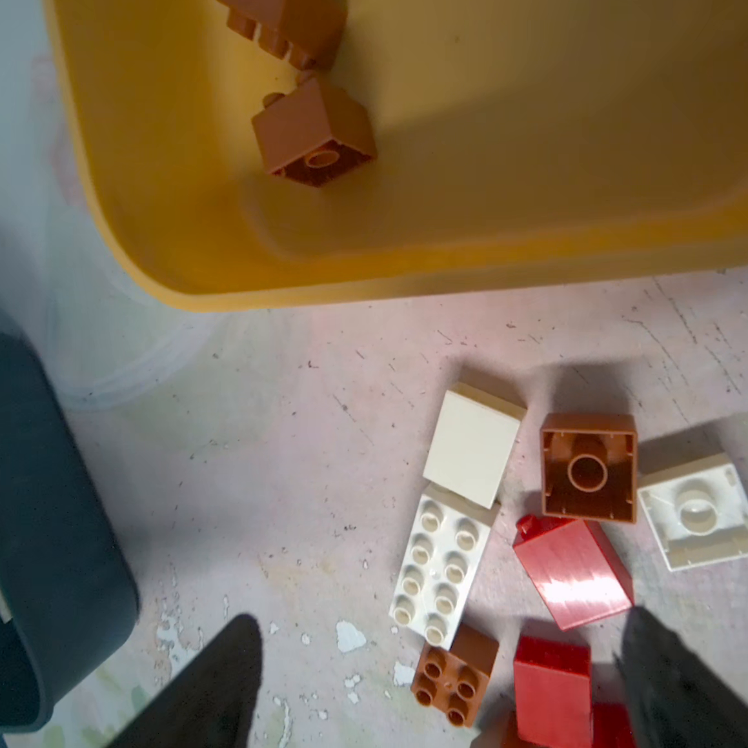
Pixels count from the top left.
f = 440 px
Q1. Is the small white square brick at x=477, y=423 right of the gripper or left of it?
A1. right

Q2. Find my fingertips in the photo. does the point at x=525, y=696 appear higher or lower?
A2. lower

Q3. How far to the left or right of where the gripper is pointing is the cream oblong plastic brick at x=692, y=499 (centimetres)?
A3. right by 9.3

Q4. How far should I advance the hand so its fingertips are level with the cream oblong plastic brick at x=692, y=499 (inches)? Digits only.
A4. 2.3

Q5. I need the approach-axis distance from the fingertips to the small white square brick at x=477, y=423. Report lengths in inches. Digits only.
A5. 3.5

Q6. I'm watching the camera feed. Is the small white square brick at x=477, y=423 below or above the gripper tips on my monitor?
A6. above

